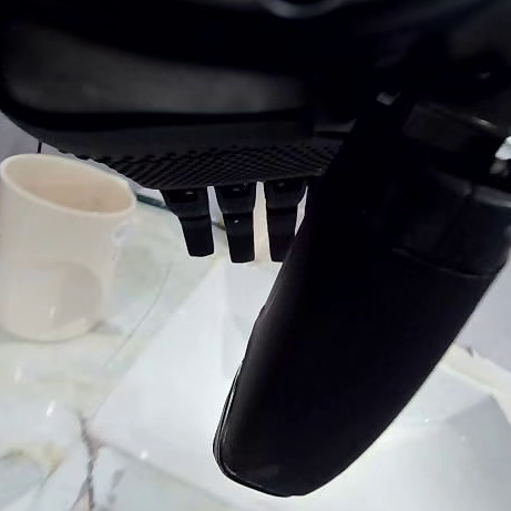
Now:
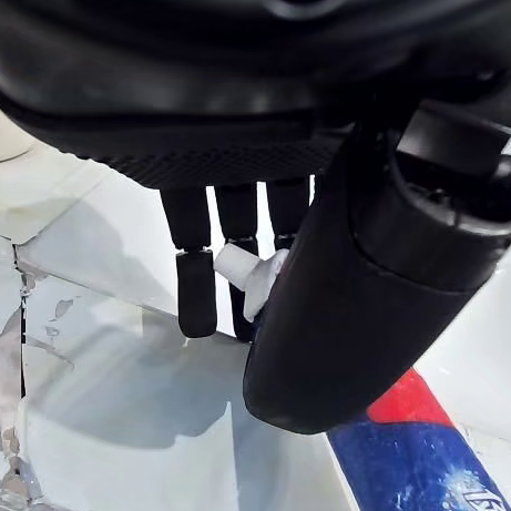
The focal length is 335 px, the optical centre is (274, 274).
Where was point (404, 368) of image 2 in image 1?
on the gripper
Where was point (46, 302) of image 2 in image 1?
[106, 470]
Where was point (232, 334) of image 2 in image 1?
hidden
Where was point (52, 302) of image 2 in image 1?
[111, 470]
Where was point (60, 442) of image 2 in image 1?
out of view
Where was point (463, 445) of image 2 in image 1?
out of view
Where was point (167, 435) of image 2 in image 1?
out of view
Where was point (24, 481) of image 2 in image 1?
out of view
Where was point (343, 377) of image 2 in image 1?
on the gripper
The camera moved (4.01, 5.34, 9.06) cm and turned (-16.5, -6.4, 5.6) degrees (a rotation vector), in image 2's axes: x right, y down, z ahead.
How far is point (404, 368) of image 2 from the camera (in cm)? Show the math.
Match in image 1: it moves with the camera, so can't triangulate
Estimated depth ≈ 6.3 cm
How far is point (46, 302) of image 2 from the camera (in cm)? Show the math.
Match in image 1: (106, 470)
Lens distortion: small
Corrected for the turn = (106, 470) rotated by (16.5, 6.4, -5.6) degrees = (179, 362)
Parallax in x = 179 − 46 = 133 px
Pixels from centre = 179 − 274 = -95 px
Depth = (focal length × move right − pixels from centre × move ahead) / parallax = (335 × 4.01 − (-95) × 9.06) / 133 = (1343.35 − (-860.7)) / 133 = 2204.05 / 133 = 16.6 cm
